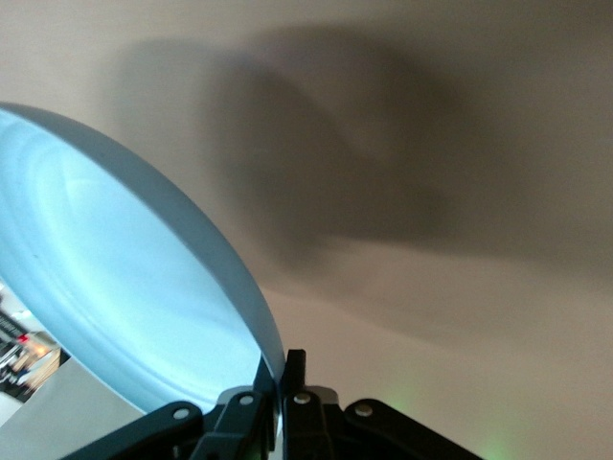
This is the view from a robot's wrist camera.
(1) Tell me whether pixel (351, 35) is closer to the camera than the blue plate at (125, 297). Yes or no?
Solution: Yes.
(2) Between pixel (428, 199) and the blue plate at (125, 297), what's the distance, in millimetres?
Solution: 170 millimetres.
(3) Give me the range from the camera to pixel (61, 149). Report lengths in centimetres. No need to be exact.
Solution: 15 centimetres.
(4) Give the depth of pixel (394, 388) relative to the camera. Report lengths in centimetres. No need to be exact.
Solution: 33 centimetres.
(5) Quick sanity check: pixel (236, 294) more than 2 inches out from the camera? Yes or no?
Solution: Yes.
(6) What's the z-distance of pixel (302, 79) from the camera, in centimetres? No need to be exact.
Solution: 17 centimetres.
